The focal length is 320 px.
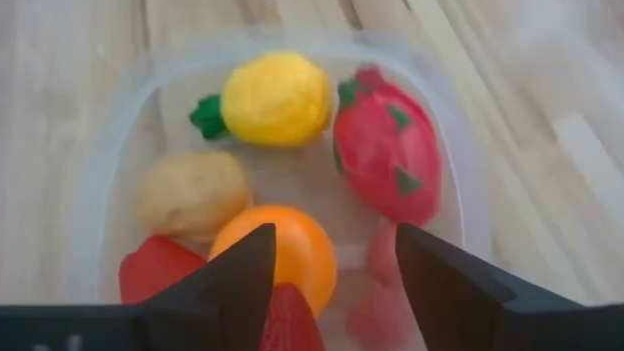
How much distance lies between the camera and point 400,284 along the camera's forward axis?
15.1 cm

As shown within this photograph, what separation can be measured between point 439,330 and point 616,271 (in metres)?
0.160

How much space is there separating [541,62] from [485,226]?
126mm

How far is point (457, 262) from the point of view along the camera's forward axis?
0.246 feet

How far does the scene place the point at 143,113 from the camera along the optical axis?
20.5 cm

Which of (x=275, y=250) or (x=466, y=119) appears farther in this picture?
(x=466, y=119)

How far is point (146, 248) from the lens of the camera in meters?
0.141

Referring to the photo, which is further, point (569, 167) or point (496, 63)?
point (496, 63)

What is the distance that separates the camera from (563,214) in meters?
0.181

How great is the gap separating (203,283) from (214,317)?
0.012 m

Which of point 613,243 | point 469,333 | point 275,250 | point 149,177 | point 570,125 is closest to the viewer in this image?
point 469,333

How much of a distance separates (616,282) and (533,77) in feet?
0.424

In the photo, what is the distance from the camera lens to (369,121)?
145 mm

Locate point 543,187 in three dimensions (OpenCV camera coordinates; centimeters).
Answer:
(13.4, 0.7, 18.6)

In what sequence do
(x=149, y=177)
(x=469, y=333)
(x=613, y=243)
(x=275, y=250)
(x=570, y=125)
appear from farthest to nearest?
1. (x=570, y=125)
2. (x=613, y=243)
3. (x=149, y=177)
4. (x=275, y=250)
5. (x=469, y=333)

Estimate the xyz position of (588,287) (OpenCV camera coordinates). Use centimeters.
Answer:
(14.4, 5.8, 16.8)

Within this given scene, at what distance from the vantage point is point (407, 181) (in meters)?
0.141

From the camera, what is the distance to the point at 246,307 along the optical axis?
0.233ft

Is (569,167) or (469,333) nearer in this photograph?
(469,333)

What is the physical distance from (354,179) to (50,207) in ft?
0.573

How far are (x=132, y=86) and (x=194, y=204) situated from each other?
0.395 feet

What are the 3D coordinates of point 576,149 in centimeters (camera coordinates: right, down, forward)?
(16.0, -1.6, 19.5)

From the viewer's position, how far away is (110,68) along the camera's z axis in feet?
0.716
